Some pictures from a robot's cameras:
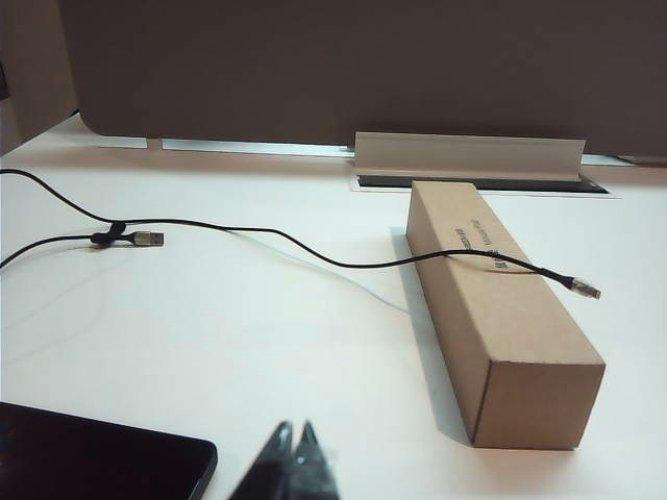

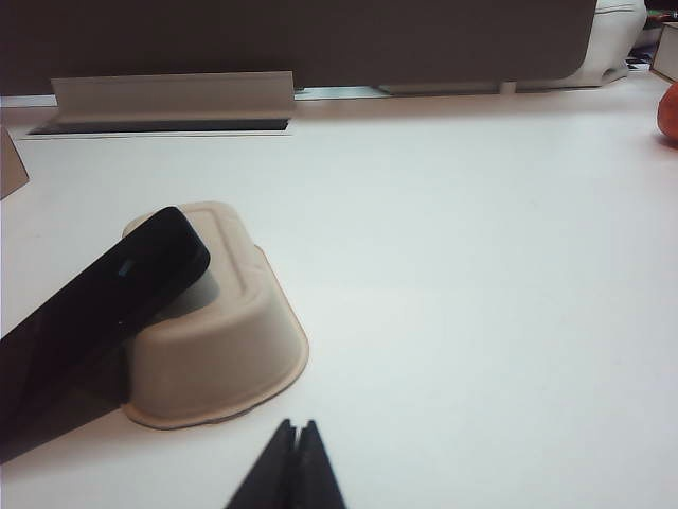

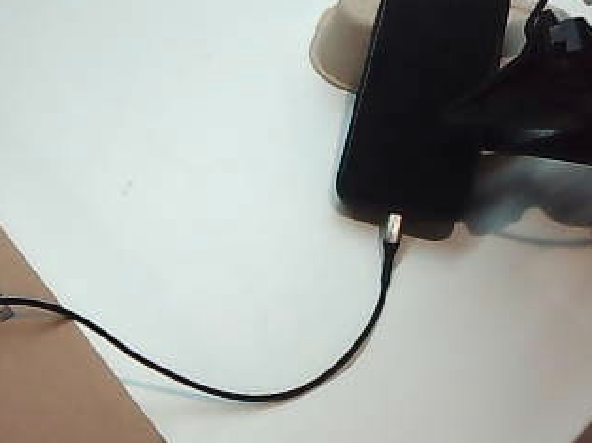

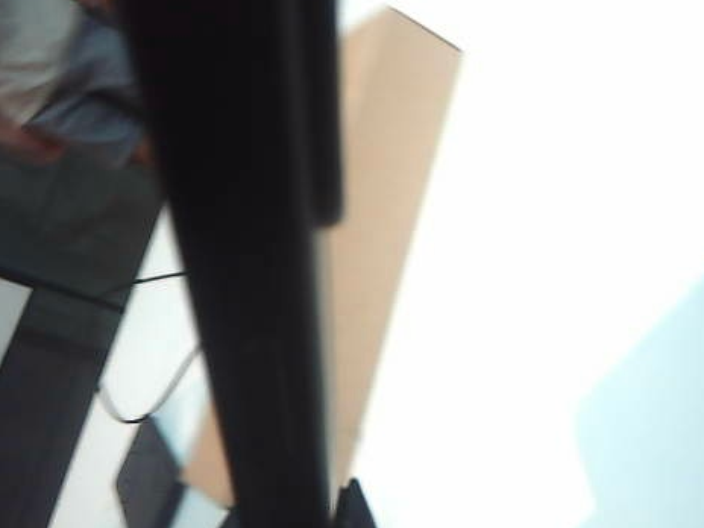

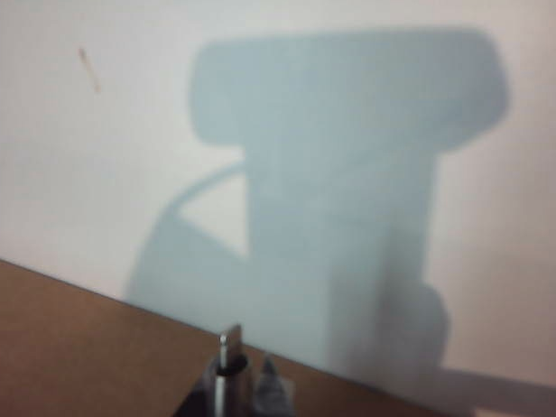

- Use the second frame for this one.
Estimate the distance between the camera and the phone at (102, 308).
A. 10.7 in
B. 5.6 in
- A.
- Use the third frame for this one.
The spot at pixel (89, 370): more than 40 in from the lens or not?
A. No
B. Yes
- A.
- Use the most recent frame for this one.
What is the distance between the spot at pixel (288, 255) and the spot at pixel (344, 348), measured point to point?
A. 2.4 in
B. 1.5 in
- B.
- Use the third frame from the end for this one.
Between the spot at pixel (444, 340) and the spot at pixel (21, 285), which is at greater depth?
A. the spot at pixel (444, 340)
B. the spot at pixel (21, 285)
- A.
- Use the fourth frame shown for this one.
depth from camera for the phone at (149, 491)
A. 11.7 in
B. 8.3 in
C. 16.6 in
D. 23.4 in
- D.
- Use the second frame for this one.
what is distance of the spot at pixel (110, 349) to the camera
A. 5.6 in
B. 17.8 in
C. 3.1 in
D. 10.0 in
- D.
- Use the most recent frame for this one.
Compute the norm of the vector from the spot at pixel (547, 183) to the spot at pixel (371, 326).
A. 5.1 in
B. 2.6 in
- B.
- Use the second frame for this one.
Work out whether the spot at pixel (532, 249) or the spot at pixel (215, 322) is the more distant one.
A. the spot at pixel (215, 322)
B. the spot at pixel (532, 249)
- B.
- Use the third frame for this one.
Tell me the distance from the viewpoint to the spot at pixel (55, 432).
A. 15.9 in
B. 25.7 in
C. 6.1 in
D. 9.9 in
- A.
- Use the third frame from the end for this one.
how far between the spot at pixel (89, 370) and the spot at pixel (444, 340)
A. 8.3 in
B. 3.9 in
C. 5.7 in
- A.
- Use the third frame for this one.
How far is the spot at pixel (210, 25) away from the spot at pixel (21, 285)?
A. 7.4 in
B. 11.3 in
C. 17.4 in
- B.
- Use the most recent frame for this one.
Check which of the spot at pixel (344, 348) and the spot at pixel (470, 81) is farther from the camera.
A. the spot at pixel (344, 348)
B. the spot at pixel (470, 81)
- A.
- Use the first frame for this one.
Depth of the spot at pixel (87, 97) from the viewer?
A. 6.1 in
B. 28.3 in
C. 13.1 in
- B.
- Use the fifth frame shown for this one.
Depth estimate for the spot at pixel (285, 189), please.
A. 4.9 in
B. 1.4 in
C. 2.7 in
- A.
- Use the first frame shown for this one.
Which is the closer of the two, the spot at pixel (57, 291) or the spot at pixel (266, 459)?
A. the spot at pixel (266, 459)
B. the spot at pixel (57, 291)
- A.
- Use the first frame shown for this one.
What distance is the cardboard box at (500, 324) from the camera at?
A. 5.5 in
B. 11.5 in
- B.
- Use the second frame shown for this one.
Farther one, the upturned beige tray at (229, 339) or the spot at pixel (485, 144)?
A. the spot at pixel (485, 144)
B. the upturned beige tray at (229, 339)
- A.
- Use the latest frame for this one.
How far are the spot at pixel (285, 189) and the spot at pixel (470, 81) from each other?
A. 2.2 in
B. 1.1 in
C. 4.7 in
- A.
